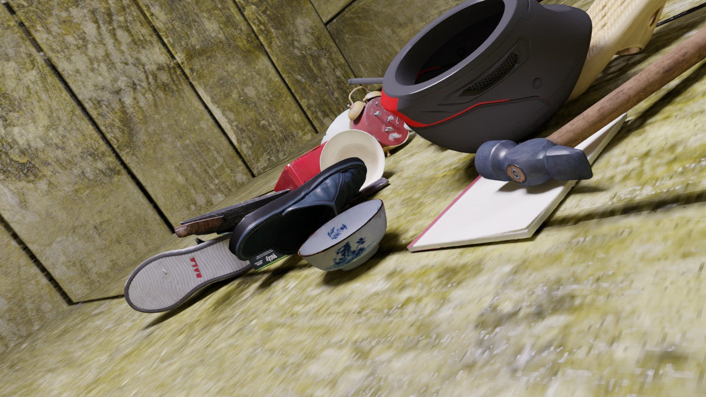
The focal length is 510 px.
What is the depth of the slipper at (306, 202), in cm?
76.4
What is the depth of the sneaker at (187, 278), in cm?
92.3
